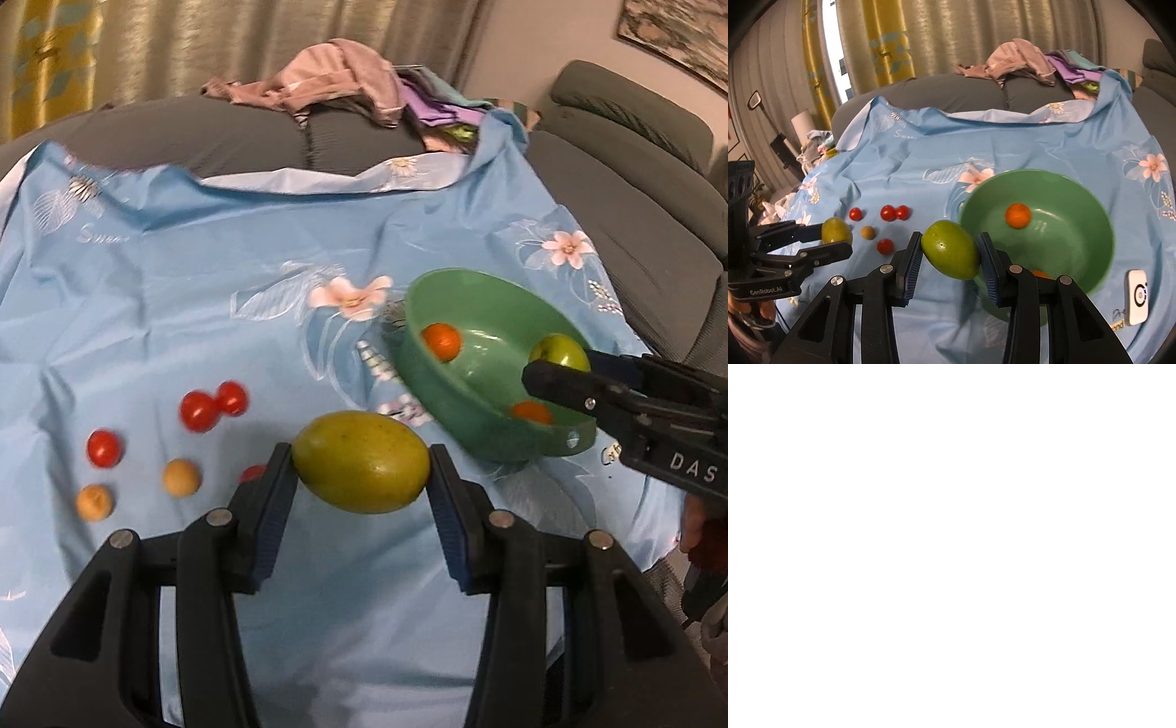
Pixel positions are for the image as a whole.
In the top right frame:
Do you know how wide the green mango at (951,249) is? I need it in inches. I'd estimate 1.2 in.
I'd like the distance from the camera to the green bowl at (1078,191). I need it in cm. The green bowl at (1078,191) sits about 20.9 cm away.
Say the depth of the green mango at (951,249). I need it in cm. Around 9.7 cm.
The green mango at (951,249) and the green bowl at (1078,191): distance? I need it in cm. 22.5 cm
